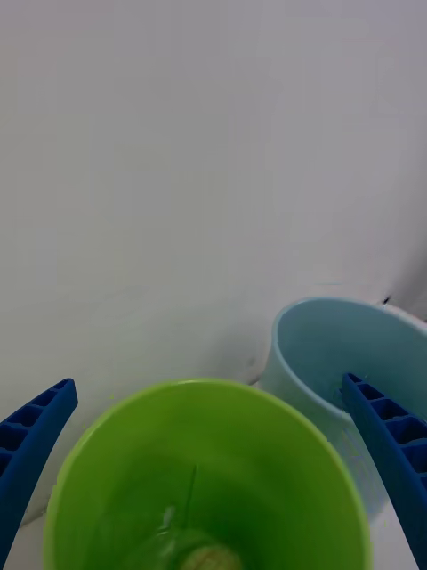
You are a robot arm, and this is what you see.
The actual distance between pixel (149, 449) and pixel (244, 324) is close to 23 centimetres.
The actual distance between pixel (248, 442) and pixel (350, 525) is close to 10 centimetres.
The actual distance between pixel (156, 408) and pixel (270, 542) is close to 15 centimetres.
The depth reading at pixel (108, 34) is 22 centimetres.
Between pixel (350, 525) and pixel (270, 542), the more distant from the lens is pixel (270, 542).
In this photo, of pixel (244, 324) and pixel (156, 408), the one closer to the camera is pixel (156, 408).
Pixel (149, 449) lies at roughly 27 centimetres from the camera.
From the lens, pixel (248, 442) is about 27 centimetres away.
